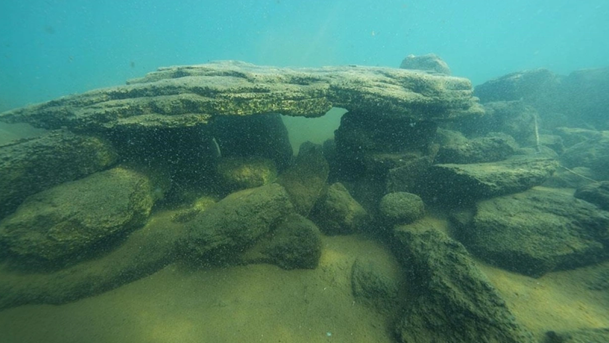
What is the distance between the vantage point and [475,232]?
4709mm

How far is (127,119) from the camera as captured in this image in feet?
15.7

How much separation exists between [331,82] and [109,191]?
5321mm

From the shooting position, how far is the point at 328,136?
492 inches

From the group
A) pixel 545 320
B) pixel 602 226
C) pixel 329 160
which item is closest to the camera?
pixel 545 320

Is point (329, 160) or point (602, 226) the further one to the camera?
point (329, 160)

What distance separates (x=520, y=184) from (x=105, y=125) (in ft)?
28.2

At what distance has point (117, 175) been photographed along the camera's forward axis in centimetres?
470

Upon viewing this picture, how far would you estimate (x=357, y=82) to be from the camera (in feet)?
20.5

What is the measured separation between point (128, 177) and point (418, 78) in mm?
7375

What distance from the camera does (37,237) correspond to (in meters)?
3.74

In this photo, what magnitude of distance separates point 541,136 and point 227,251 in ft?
43.2

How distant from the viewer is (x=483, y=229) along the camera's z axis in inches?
183

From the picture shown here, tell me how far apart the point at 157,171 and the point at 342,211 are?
13.3 feet

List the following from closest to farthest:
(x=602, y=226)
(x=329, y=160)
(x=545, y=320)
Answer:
(x=545, y=320) → (x=602, y=226) → (x=329, y=160)

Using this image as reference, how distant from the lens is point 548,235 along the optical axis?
441cm

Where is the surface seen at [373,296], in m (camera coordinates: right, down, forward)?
(1.09, 1.99, 3.93)

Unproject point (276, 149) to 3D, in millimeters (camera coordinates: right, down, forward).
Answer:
(-772, -609, 6841)

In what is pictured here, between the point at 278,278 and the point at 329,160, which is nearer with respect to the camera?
the point at 278,278

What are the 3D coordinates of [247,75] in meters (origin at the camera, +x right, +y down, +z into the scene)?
(-1.44, -2.42, 6.17)

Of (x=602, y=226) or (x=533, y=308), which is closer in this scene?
(x=533, y=308)

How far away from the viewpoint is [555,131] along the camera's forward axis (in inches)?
447

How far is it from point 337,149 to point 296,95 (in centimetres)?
200
